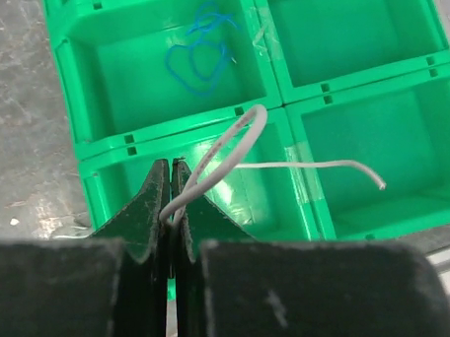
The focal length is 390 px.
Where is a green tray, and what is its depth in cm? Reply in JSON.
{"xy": [407, 126], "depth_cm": 37.8}
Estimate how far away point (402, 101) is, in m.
0.381
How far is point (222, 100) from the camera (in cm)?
37.9
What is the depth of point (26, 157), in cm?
37.8
